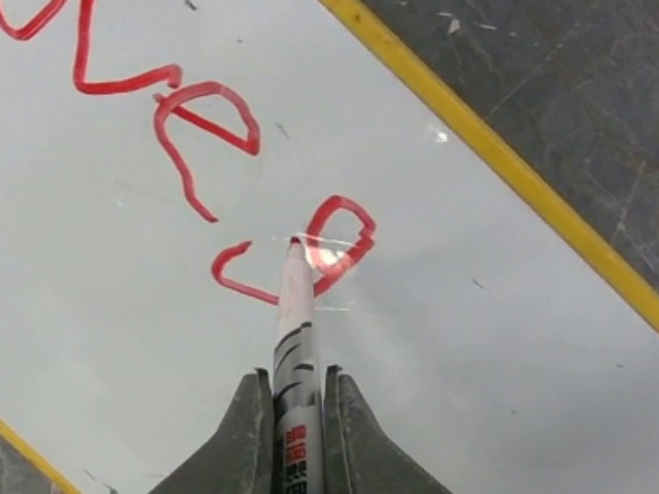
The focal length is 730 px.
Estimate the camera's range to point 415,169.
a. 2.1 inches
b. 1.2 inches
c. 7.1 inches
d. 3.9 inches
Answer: c
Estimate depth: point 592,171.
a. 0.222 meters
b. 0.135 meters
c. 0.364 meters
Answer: c
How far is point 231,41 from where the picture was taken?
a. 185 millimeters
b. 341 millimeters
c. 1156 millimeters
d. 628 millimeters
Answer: a
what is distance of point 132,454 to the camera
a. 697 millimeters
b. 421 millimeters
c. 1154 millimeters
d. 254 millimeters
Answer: d
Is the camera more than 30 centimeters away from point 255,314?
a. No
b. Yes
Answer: a
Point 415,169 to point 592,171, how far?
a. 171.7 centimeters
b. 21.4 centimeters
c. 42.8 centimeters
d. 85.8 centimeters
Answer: b
